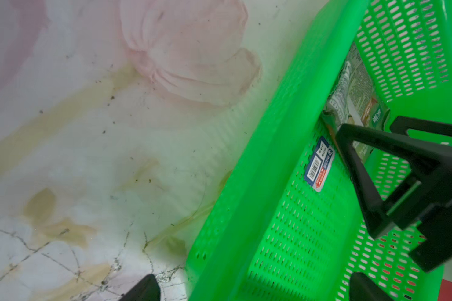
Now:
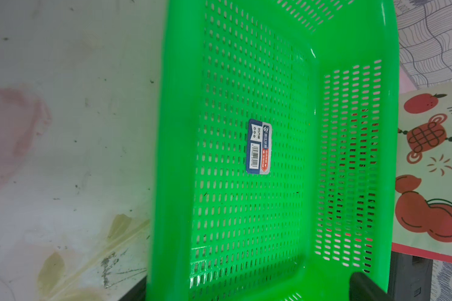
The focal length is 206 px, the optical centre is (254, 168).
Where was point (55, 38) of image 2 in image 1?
[278, 34]
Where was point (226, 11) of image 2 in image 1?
[364, 55]
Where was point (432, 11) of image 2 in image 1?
out of view
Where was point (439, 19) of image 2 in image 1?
out of view
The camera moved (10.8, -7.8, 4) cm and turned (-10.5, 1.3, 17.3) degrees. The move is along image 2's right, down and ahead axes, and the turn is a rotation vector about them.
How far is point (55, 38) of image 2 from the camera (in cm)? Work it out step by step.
Same point in image 1: (278, 34)
Lens distortion: small, but non-square pixels can throw off triangulation
Depth by eye ≈ 13.5 cm
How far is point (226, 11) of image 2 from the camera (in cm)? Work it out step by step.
Same point in image 1: (364, 55)
Lens distortion: small, but non-square pixels can throw off triangulation
Depth by eye ≈ 19.1 cm
